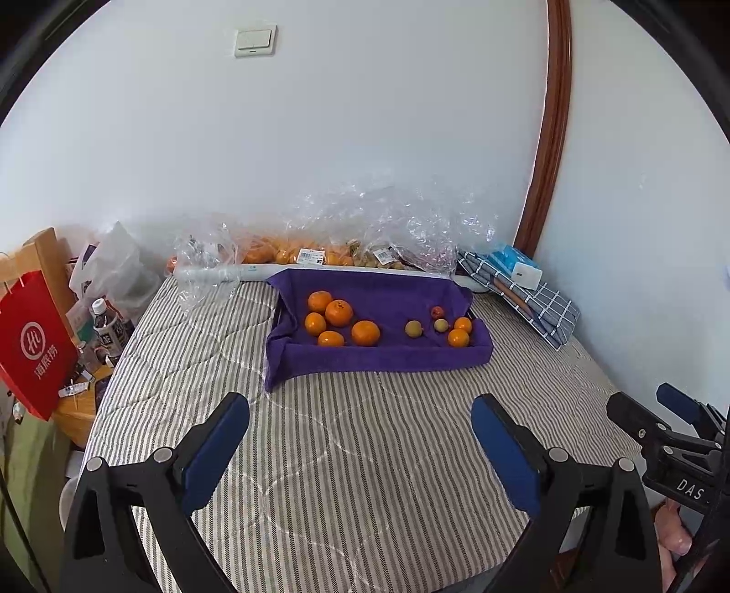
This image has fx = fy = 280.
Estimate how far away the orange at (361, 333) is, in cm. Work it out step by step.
True size ≈ 4.1 cm
Endpoints: (351, 333), (380, 333)
Apparent size = 380 − 351 = 29 px
Depth = focal length × true size ÷ apparent size = 280 × 4.1 ÷ 29 = 39.6 cm
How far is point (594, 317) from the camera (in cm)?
53.3
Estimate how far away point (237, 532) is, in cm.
18.5
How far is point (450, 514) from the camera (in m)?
0.23
